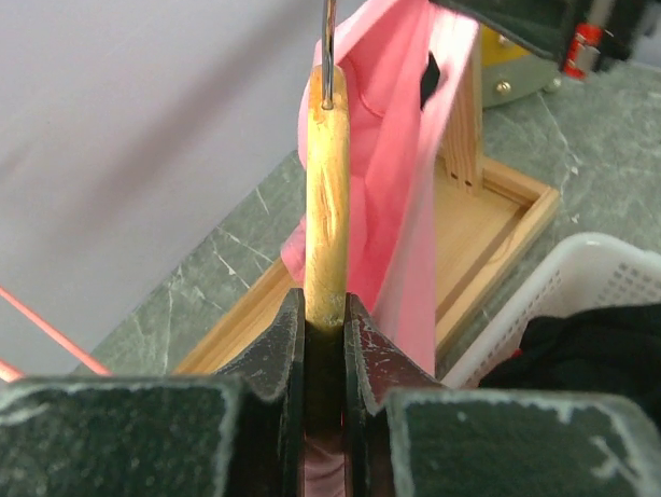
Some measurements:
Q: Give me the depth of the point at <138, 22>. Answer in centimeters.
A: 46.7
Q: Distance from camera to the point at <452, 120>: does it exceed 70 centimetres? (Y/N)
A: N
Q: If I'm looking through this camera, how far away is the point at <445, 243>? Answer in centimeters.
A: 54.8
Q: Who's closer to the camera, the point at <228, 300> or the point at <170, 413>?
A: point at <170, 413>
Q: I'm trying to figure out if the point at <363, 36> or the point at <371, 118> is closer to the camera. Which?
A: point at <363, 36>
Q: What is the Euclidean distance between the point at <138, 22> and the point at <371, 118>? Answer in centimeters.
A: 37.3
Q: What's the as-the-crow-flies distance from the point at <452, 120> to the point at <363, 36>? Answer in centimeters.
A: 28.9
